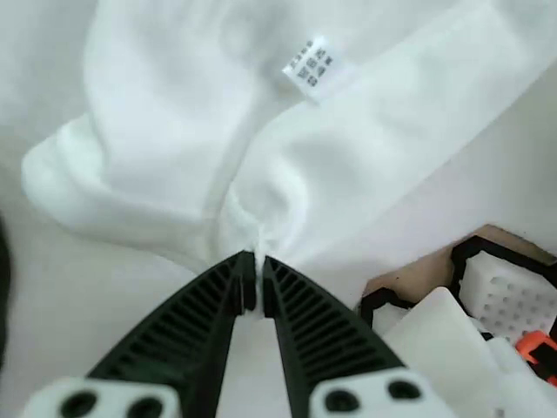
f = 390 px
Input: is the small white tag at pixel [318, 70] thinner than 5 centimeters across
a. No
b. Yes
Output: b
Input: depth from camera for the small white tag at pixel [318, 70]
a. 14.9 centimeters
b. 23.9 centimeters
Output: a
